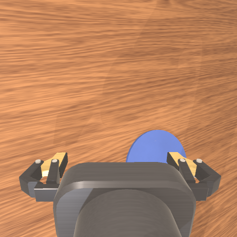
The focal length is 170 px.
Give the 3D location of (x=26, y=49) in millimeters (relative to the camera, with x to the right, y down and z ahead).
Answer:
(-100, -75, 182)

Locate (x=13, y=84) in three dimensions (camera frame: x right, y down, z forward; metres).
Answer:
(-0.110, -0.036, 0.173)

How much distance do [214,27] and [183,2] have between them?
7.9 cm

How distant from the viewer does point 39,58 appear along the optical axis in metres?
0.187

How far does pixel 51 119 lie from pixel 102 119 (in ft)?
0.198

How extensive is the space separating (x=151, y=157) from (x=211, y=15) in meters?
0.286

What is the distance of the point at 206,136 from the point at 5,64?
0.983 feet

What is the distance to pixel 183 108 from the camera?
0.275 meters

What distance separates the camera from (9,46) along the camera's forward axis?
17.5 cm

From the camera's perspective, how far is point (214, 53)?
0.320 m

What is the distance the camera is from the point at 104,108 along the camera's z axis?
21.6 cm

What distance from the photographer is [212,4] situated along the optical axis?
12.96 inches

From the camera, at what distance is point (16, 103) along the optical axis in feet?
0.567

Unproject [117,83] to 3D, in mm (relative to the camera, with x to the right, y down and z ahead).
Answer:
(-1, -46, 228)

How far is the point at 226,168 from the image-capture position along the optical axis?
307 mm

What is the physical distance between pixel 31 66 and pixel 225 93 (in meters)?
0.320

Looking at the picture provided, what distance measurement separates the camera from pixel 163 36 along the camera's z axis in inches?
10.63
